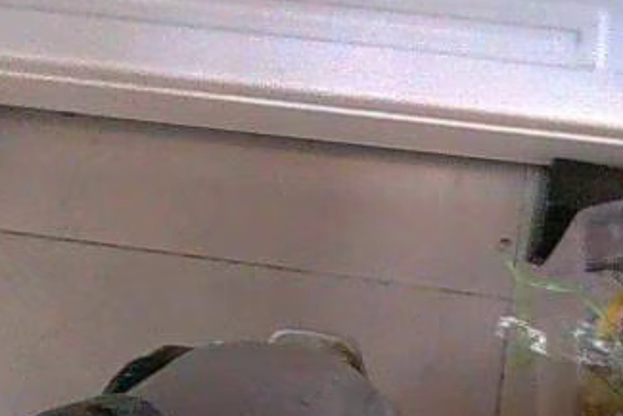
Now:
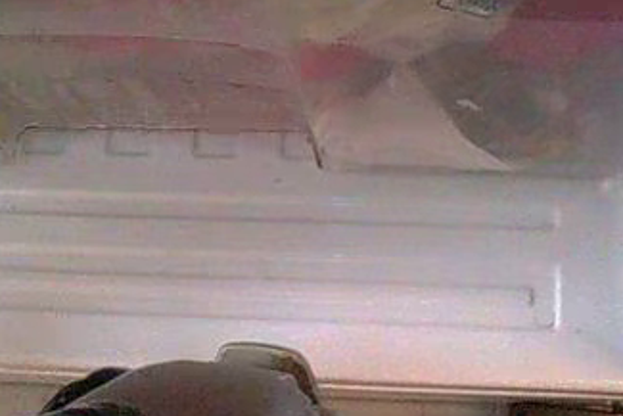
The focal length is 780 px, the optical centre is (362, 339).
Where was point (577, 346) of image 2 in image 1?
[616, 86]
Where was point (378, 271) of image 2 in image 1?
[435, 3]
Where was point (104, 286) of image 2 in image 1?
[174, 0]
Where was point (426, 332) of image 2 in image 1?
[475, 66]
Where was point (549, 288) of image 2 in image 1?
[595, 31]
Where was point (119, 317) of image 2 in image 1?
[186, 30]
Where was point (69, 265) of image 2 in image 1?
out of view
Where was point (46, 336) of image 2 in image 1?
[115, 44]
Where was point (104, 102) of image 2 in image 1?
out of view
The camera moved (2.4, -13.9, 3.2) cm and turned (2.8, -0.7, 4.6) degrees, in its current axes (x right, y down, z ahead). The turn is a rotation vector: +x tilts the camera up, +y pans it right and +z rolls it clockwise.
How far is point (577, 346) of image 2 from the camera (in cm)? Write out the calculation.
In image 1: (616, 86)
Lens distortion: small
With the camera's turn undone = (616, 86) rotated by (-2.8, 0.7, -4.6) degrees = (603, 107)
Parallax in y = 107 - 346 = -239 px
Pixels from centre = 107 - 339 = -232 px
Depth = (focal length · move down - pixels from centre · move ahead) / parallax = (780 · (-13.9) - (-232) · 3.2) / (-239) = (-10842 - (-742.4)) / (-239) = -10099.6 / (-239) = 42.3 cm
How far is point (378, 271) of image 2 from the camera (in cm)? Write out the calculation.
In image 1: (435, 3)
Lens distortion: small
With the camera's turn undone = (435, 3) rotated by (-2.8, 0.7, -4.6) degrees = (418, 42)
Parallax in y = 42 - 271 = -229 px
Pixels from centre = 42 - 339 = -297 px
Depth = (focal length · move down - pixels from centre · move ahead) / parallax = (780 · (-13.9) - (-297) · 3.2) / (-229) = (-10842 - (-950.4)) / (-229) = -9891.6 / (-229) = 43.2 cm
